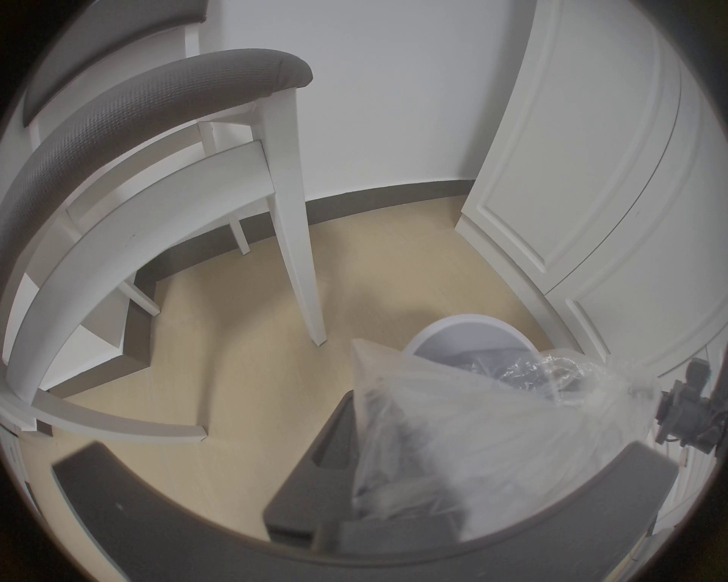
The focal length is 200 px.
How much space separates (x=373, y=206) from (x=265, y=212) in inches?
15.33

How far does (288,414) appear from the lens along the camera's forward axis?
0.33 m

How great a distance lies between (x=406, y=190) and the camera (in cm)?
71.6

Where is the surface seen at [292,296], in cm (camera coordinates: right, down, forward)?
(-18.0, 1.1, 47.8)

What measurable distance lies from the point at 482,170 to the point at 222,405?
922 millimetres

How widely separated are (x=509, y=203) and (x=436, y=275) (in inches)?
12.47

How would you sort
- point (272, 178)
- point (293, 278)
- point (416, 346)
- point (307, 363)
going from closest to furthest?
point (272, 178)
point (416, 346)
point (293, 278)
point (307, 363)

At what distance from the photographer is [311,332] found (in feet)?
1.19

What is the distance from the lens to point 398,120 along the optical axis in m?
0.46

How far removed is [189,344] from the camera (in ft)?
1.21

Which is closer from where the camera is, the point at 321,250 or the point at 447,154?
the point at 321,250

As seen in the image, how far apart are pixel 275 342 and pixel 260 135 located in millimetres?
401

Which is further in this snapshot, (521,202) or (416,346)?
(521,202)

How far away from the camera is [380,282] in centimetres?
53.1

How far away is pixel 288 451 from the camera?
289 mm

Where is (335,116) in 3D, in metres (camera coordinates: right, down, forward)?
(-0.074, -0.448, 0.392)

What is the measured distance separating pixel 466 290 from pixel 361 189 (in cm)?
47.5

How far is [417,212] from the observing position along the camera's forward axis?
747 millimetres

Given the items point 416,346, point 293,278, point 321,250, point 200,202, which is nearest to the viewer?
point 200,202

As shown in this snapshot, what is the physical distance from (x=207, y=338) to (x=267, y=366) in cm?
17.7

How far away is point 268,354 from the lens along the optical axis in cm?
39.1

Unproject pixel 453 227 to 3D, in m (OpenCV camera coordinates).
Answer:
(0.357, -0.256, 0.721)

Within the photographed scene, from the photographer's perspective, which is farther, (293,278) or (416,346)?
(293,278)
